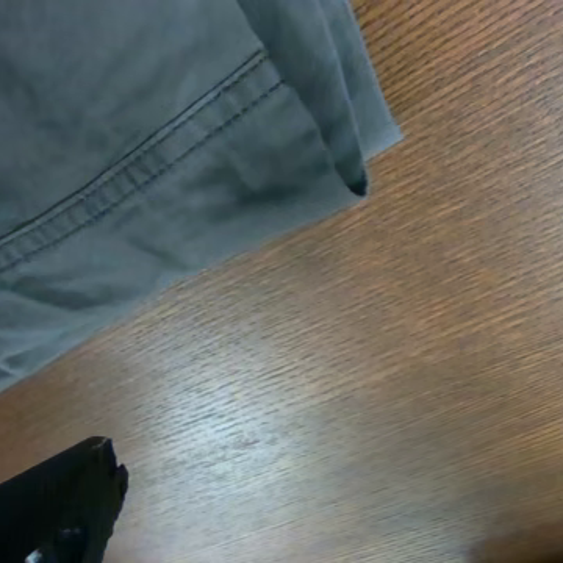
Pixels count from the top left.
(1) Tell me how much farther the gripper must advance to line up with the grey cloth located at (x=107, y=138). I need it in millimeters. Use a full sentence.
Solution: In the gripper's forward direction, the gap from the tips to the grey cloth measures 78 millimeters.
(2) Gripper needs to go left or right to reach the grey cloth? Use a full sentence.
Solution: From the hand's current position, the grey cloth is to the left.
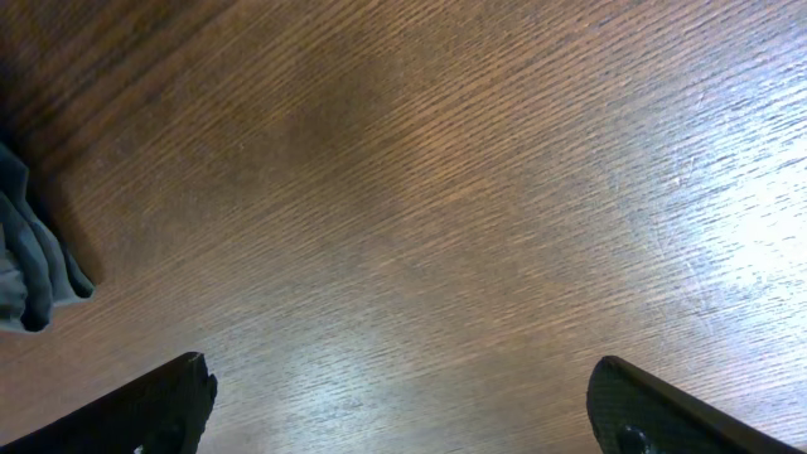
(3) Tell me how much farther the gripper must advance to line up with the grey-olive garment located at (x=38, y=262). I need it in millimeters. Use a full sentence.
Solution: In the gripper's forward direction, the gap from the tips to the grey-olive garment located at (x=38, y=262) measures 118 millimeters.
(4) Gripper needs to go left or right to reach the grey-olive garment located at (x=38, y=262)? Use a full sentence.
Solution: From the hand's current position, the grey-olive garment located at (x=38, y=262) is to the left.
